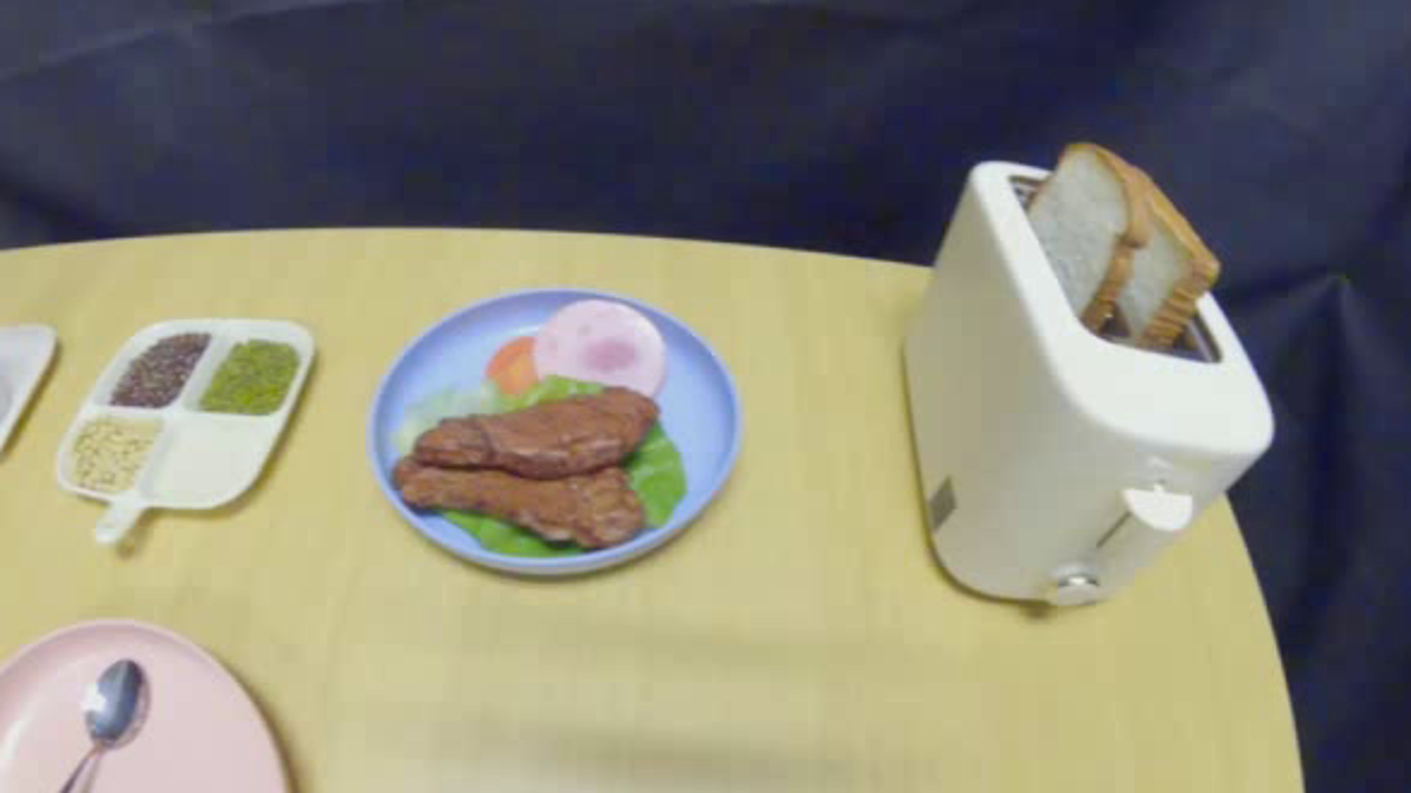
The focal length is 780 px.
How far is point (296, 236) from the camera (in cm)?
57.5
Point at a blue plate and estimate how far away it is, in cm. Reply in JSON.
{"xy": [441, 366], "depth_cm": 46.3}
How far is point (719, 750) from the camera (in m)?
0.330
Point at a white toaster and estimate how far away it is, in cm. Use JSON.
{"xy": [1092, 431], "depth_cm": 26.5}
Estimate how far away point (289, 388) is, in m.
0.450
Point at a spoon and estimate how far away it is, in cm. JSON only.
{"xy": [121, 690], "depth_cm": 32.3}
